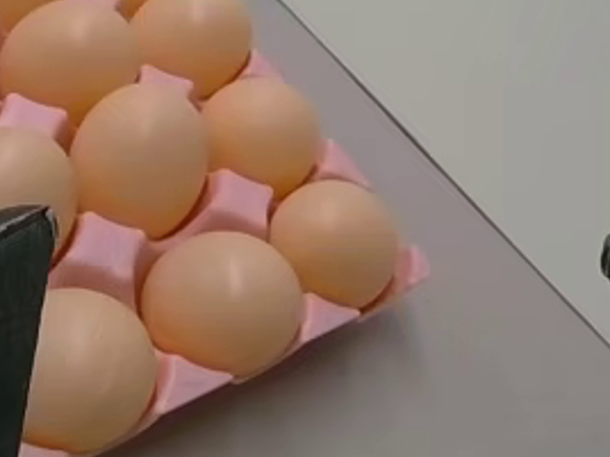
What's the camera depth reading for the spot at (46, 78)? about 10.3 inches
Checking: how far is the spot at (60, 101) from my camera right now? about 10.3 inches
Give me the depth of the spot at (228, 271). about 9.1 inches
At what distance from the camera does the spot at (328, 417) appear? about 10.3 inches
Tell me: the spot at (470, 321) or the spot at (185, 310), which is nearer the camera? the spot at (185, 310)
